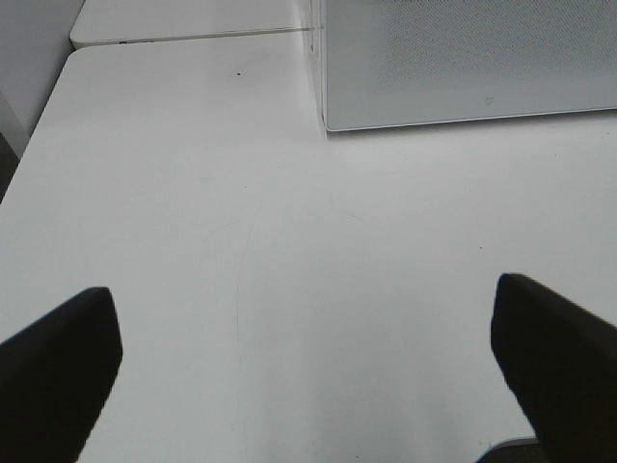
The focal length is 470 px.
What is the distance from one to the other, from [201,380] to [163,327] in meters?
0.059

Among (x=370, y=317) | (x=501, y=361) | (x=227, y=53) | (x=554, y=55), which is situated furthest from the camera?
(x=227, y=53)

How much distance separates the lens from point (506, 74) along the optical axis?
0.486 meters

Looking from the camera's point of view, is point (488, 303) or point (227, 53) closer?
point (488, 303)

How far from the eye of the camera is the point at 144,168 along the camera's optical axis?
52.5 centimetres

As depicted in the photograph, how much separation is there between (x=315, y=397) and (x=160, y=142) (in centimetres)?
34.3

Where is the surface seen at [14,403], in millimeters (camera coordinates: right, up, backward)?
(-49, -33, -81)

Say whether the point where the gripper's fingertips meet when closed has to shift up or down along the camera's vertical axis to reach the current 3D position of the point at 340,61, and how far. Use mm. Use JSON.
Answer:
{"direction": "up", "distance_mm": 175}

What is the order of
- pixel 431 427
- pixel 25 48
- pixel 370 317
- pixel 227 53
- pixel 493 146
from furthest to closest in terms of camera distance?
pixel 227 53
pixel 25 48
pixel 493 146
pixel 370 317
pixel 431 427

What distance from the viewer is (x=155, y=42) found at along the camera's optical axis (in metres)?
0.698

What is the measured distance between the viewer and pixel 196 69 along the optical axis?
64.7 centimetres

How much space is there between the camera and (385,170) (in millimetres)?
501

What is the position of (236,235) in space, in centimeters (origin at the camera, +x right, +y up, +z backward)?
(-6.7, -2.4, -45.4)

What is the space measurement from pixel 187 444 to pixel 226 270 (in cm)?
14.4

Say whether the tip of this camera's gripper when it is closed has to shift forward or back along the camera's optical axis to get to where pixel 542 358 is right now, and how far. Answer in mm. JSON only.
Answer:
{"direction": "back", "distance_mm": 20}

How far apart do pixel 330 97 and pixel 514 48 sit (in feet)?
0.600

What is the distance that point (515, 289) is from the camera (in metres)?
0.111

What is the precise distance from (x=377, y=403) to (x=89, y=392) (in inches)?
10.91

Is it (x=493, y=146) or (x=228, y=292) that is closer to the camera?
(x=228, y=292)

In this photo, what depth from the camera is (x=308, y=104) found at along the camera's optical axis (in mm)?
583

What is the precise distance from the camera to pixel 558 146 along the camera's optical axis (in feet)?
1.673

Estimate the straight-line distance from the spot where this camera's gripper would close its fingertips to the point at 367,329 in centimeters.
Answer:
27.5

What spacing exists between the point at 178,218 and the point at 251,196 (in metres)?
0.075

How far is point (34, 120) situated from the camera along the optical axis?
59.6 cm

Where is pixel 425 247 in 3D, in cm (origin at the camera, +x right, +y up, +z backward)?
(10.8, -3.4, -43.4)

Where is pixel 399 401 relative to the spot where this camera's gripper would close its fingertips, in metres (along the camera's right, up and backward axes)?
(0.067, -0.106, -0.225)

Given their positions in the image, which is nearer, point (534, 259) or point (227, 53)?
point (534, 259)
